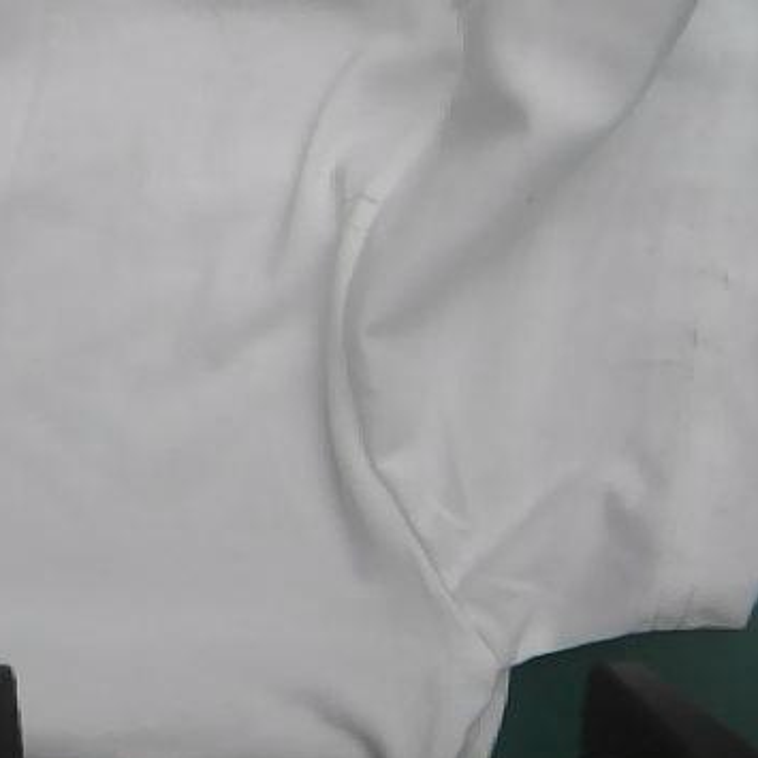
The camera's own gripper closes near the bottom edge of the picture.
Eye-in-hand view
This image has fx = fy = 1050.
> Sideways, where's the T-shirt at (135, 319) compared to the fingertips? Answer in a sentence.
The TCP must translate sideways to align with the T-shirt at (135, 319), by 1.7 inches to the left.
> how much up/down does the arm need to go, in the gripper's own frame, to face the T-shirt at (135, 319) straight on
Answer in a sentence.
Seen from the wrist camera, the T-shirt at (135, 319) sits off the gripper axis vertically, at 0.3 inches up.
